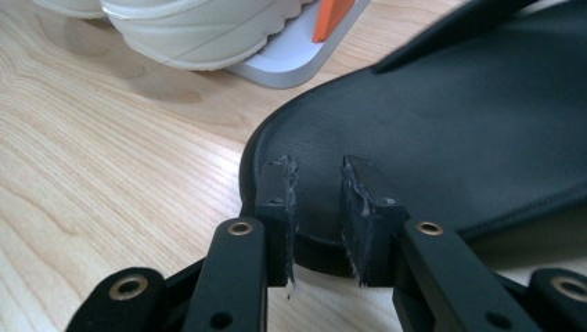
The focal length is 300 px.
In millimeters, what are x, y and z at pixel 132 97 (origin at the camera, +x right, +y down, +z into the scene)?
(-99, -42, 185)

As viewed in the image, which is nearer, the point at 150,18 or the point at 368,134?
the point at 368,134

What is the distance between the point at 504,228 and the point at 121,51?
237mm

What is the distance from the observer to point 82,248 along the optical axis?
142 mm

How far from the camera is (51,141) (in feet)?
0.582

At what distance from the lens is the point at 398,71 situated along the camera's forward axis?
5.25 inches

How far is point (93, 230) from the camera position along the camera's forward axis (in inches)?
5.76

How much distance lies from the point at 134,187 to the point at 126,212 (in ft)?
0.044

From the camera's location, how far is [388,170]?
0.097 metres

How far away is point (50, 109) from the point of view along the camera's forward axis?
191 millimetres

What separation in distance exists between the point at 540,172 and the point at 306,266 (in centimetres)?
7.5

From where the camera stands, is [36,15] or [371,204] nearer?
[371,204]

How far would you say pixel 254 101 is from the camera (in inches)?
6.65

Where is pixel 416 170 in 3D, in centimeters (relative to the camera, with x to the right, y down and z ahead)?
(3.9, 0.2, 9.5)

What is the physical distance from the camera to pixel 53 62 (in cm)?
21.3

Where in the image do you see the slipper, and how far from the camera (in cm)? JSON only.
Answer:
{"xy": [449, 125], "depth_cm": 10.1}

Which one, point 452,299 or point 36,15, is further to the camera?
point 36,15

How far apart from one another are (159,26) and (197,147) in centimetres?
5.9
